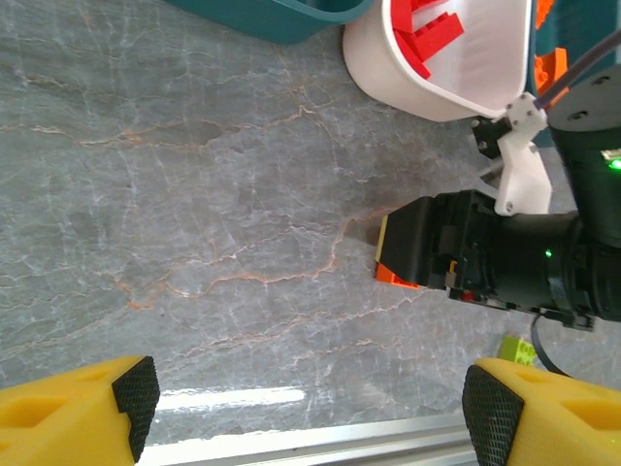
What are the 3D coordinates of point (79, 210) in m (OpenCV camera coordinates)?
(-0.129, -0.013, 0.215)

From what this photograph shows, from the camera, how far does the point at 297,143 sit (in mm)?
287

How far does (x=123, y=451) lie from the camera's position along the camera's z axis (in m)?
0.079

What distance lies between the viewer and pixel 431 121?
14.20 inches

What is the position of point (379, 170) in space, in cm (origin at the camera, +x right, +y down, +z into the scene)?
(6.4, -5.5, 32.8)

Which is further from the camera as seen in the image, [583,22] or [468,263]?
[583,22]

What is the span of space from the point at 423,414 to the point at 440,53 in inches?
13.43

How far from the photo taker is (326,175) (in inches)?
11.82

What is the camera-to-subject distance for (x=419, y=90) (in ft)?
0.893

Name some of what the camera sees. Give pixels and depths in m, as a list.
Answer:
- counter [194, 194]: 0.248 m

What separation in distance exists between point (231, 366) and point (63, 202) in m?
0.146

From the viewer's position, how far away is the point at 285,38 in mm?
262

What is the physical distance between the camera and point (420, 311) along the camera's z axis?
35.2cm

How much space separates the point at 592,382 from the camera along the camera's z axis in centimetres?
51.8

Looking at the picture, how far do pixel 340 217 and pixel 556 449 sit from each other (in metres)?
0.250

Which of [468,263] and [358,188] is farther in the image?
[358,188]

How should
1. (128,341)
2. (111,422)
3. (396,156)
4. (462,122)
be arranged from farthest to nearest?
(462,122) > (396,156) > (128,341) > (111,422)

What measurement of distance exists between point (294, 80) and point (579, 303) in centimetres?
23.2
